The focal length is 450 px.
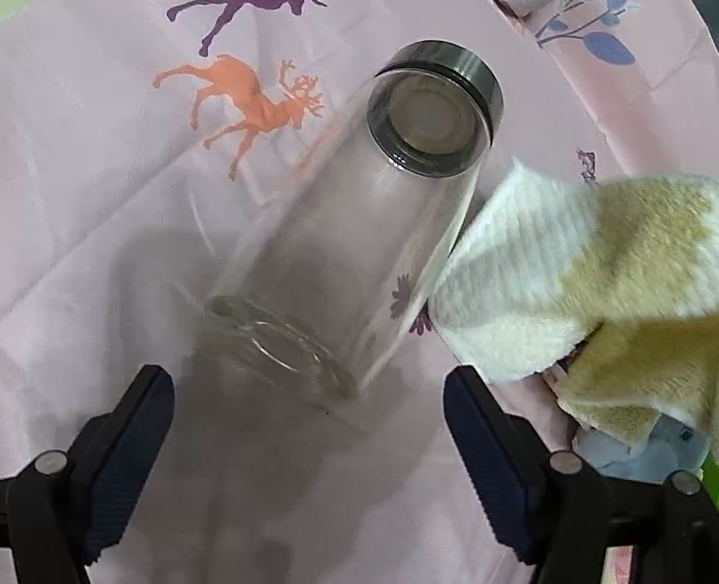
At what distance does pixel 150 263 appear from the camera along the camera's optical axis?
0.145m

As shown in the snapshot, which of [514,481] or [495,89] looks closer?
[514,481]

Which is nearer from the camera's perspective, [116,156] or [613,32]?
[116,156]

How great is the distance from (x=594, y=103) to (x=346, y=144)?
437mm

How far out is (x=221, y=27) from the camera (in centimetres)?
17.9

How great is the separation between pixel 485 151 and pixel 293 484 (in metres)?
0.174

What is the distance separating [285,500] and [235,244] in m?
0.102

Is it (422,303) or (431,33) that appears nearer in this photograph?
(422,303)

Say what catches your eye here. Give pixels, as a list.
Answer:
- clear glass bottle (364, 231)

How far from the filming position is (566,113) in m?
0.392

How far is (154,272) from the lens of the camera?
14.6 centimetres

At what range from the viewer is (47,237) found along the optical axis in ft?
0.404

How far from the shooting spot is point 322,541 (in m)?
0.163

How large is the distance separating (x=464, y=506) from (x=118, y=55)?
26.8cm

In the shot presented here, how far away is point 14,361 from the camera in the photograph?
110 millimetres

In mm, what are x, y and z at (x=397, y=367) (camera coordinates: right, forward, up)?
(17, 203, -34)

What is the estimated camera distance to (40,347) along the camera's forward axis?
11.6 cm

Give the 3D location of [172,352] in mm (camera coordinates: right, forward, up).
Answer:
(-64, 145, -22)
